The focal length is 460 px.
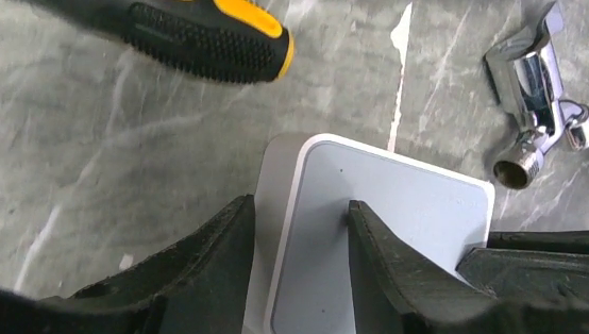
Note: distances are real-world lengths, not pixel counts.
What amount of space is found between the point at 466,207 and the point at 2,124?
0.521 ft

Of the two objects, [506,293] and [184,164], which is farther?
[506,293]

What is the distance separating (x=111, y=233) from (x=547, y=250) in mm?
172

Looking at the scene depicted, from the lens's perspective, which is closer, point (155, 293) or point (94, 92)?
point (155, 293)

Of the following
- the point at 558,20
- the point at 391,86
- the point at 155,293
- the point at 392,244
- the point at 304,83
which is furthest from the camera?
the point at 558,20

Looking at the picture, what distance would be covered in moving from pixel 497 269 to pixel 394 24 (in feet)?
0.349

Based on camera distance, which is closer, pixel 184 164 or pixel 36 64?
pixel 36 64

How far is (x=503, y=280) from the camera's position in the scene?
17.4 cm

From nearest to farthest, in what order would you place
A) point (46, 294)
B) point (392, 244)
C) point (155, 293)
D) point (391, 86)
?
point (155, 293)
point (392, 244)
point (46, 294)
point (391, 86)

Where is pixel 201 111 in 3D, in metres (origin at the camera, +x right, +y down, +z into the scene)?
(-0.029, -0.018, 0.146)

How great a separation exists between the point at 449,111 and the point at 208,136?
117 millimetres

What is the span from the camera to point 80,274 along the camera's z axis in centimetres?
13.2

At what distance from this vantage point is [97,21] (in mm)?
116

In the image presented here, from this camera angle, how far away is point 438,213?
0.174m

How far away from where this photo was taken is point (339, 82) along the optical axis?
0.572ft

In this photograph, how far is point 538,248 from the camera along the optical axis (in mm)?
193

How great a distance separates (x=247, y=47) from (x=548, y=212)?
21.7 centimetres

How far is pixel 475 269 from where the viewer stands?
0.179 meters

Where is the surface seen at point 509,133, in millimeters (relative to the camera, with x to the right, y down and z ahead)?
(114, -18, 235)

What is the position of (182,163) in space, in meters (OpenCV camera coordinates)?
(-0.034, -0.001, 0.144)

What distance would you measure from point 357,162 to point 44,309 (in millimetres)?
118

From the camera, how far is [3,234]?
12.1 cm

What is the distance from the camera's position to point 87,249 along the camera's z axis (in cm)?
13.2
